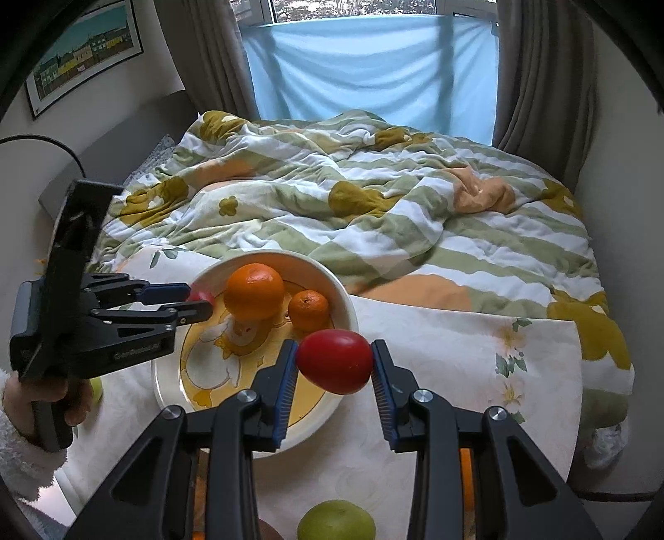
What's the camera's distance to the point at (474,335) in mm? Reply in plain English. The distance between the lens and the point at (474,335) is 216 millimetres.
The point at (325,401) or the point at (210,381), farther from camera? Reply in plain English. Out of the point at (325,401) and the point at (210,381), the one further from the camera is the point at (210,381).
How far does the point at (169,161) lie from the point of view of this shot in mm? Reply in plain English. By my estimate, the point at (169,161) is 859 millimetres from the camera.
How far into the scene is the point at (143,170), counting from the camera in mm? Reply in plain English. From the lens, the point at (143,170) is about 916 millimetres away.
